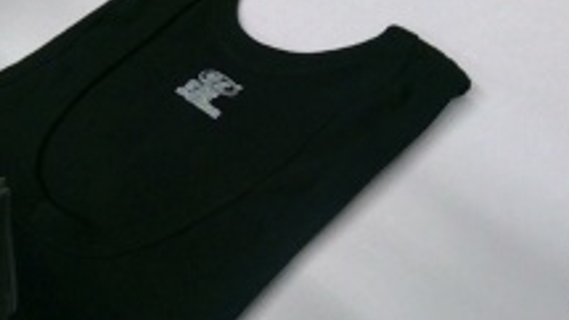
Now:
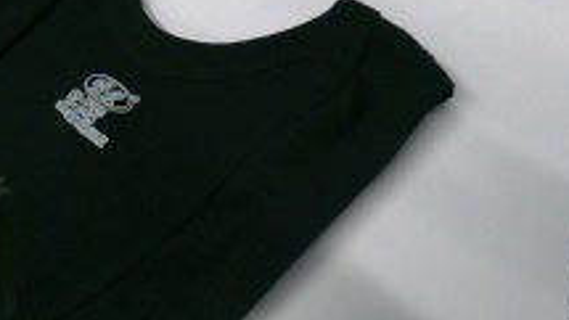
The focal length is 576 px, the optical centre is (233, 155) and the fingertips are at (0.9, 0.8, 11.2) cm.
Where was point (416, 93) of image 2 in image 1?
[444, 87]
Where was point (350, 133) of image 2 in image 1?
[399, 110]
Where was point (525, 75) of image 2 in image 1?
[519, 79]
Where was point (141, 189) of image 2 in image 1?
[248, 144]
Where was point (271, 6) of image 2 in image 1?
[339, 29]
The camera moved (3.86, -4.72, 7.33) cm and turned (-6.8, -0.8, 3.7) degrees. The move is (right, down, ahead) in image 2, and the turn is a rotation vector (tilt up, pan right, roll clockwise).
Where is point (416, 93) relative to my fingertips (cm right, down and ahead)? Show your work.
Match in image 1: (444, 87)
Lens distortion: small
With the camera's turn undone = (444, 87) rotated by (6.8, 0.8, -3.7) degrees = (451, 2)
Shift in y = 2 − 93 = -91 px
Pixels from centre = 2 − 155 = -153 px
Depth = (focal length × move down − pixels from centre × move ahead) ÷ shift = (576 × (-4.72) − (-153) × 7.33) ÷ (-91) = (-2718.72 − (-1121.49)) ÷ (-91) = -1597.23 ÷ (-91) = 17.6 cm
Right of the camera = (x − centre x) × depth ÷ focal length = (416 − 233) × 17.6 ÷ 576 = 5.6 cm
Down from the camera = (y − centre y) × depth ÷ focal length = (93 − 155) × 17.6 ÷ 576 = -1.9 cm
Offset = (right, down, depth) − fingertips = (5.6, -1.9, 17.6) − (0.9, 0.8, 11.2) = (4.7, -2.7, 6.4) cm
Would closing now pinch that exact spot? no
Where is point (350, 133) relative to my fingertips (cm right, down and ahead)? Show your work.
Match in image 1: (399, 110)
Lens distortion: small
With the camera's turn undone = (399, 110) rotated by (6.8, 0.8, -3.7) degrees = (405, 29)
Shift in y = 29 − 133 = -104 px
Pixels from centre = 29 − 155 = -126 px
Depth = (focal length × move down − pixels from centre × move ahead) ÷ shift = (576 × (-4.72) − (-126) × 7.33) ÷ (-104) = (-2718.72 − (-923.58)) ÷ (-104) = -1795.14 ÷ (-104) = 17.3 cm
Right of the camera = (x − centre x) × depth ÷ focal length = (350 − 233) × 17.3 ÷ 576 = 3.5 cm
Down from the camera = (y − centre y) × depth ÷ focal length = (133 − 155) × 17.3 ÷ 576 = -0.7 cm
Offset = (right, down, depth) − fingertips = (3.5, -0.7, 17.3) − (0.9, 0.8, 11.2) = (2.6, -1.5, 6.1) cm
Would closing now pinch that exact spot? no
